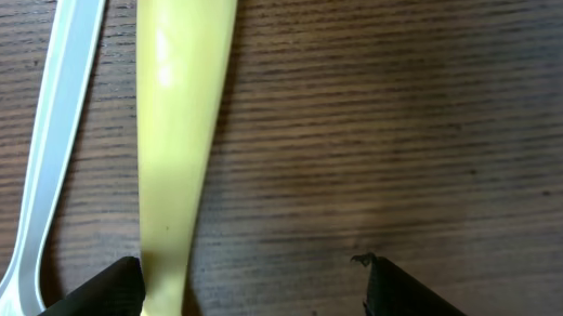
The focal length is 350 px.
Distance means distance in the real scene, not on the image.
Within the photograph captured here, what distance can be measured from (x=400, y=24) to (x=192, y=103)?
0.178 feet

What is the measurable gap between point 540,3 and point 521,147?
0.037 meters

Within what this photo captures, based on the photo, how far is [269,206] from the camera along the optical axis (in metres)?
0.104

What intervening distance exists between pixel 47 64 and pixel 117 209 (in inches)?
1.74

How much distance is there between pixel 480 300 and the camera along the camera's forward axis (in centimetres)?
12.0

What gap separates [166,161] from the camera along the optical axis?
8.6cm

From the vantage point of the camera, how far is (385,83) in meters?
0.092

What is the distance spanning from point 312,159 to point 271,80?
0.025m

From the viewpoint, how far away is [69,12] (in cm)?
8.2

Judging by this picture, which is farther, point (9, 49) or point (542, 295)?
point (542, 295)

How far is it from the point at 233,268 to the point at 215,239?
0.012m

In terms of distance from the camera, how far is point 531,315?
0.124 meters

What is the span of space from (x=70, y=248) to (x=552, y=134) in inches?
5.68

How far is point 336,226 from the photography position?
0.107 meters

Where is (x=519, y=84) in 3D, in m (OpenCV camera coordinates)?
(0.062, -0.019, 0.095)

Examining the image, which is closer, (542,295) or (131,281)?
(131,281)

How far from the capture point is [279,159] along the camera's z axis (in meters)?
0.099

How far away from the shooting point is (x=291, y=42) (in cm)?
8.7

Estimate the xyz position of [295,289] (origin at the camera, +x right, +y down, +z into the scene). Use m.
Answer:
(0.004, 0.043, 0.115)

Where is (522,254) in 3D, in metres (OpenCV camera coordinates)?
(0.075, 0.030, 0.114)

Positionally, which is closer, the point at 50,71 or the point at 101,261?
the point at 50,71
